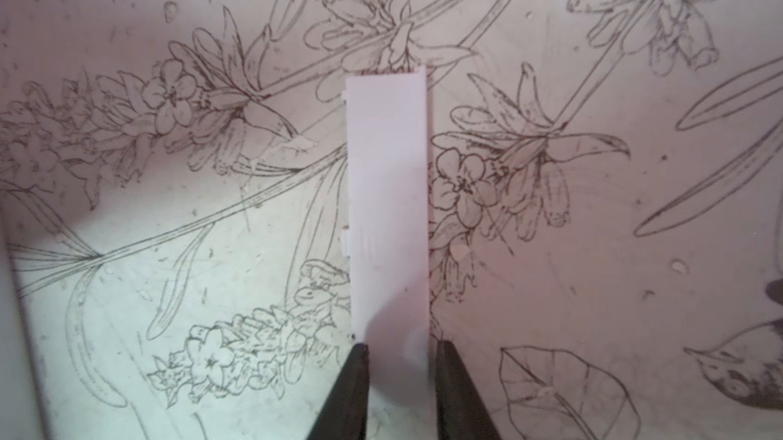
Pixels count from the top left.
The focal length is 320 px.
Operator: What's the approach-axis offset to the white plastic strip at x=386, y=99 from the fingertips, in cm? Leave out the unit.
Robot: 3.5
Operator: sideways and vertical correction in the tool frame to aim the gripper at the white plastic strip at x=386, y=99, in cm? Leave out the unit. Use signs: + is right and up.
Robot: (-0.6, 6.6)
